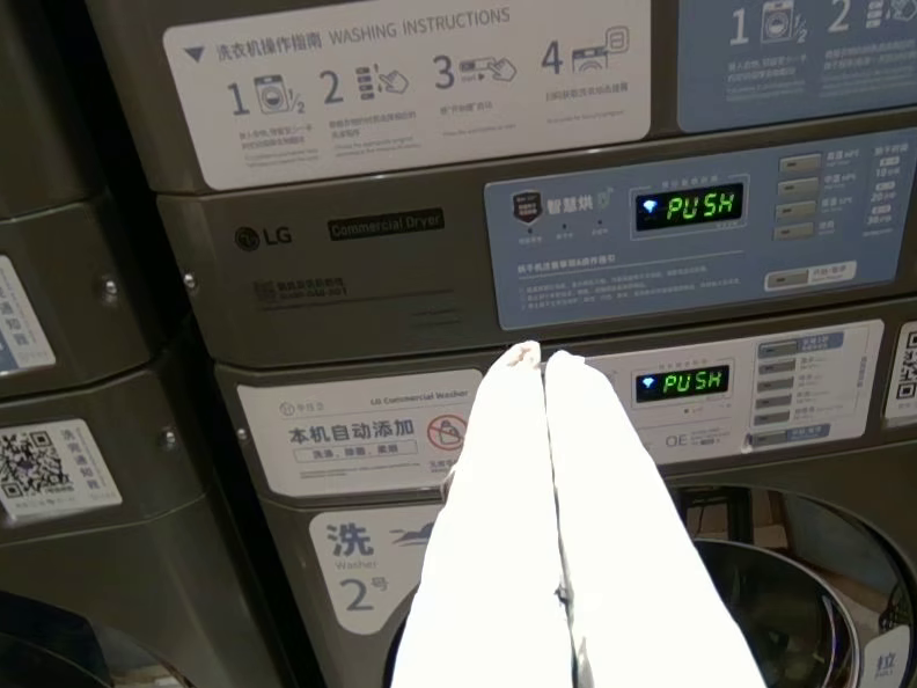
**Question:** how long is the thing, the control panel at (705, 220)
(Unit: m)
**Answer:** roughly 0.277 m

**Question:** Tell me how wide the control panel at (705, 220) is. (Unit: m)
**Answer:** roughly 0.103 m

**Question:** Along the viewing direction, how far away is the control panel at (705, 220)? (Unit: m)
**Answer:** roughly 0.499 m

